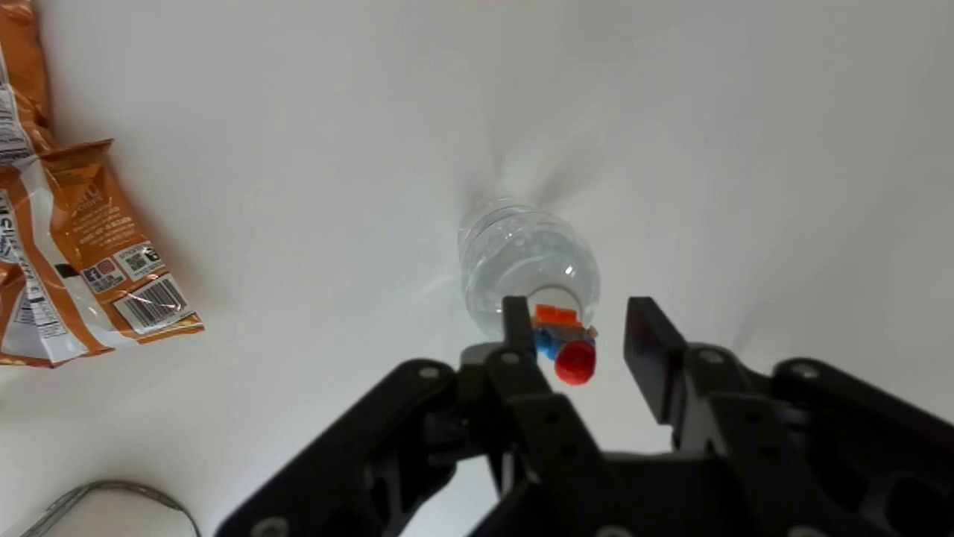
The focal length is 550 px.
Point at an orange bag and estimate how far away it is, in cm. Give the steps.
Position in the image: (94, 300)
Opposite edges: (54, 150), (103, 352)
Apparent size = √((103 - 54)² + (352 - 150)²) = 208 px
Real size ≈ 13.0 cm
Distance = focal length × real size / apparent size = 550 × 13.0 / 208 = 34.4 cm
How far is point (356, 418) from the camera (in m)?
0.10
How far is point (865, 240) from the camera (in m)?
0.41
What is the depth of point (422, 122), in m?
0.37
